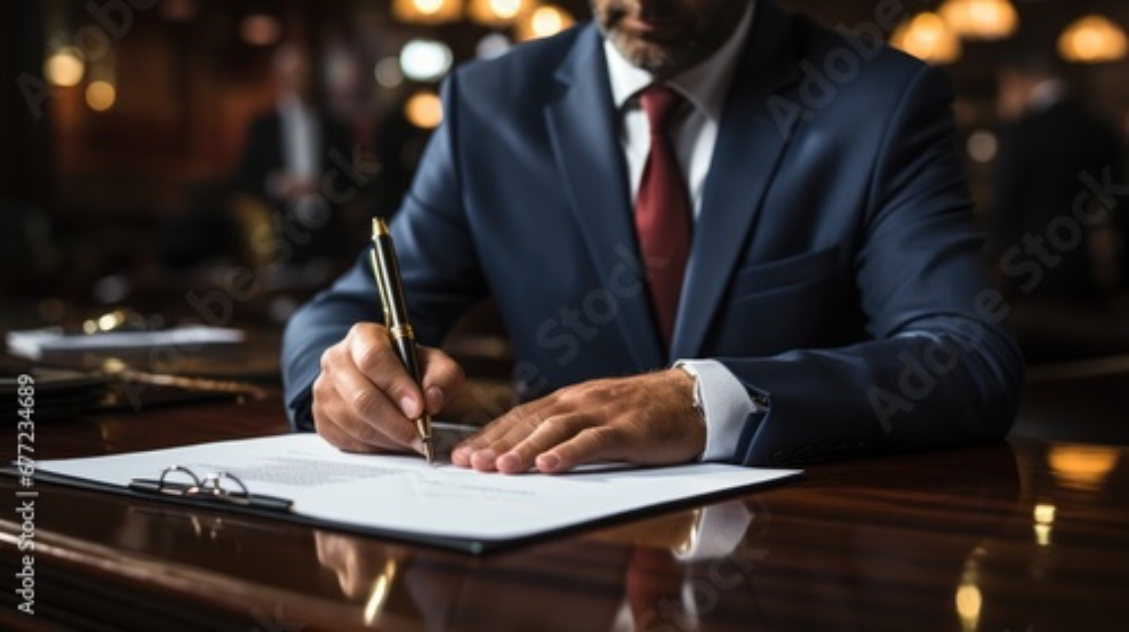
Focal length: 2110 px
Question: Which would the camera see as farther away: the white shirt cuff at <719, 405> or the suit jacket lapel at <599, 183>?
Answer: The suit jacket lapel.

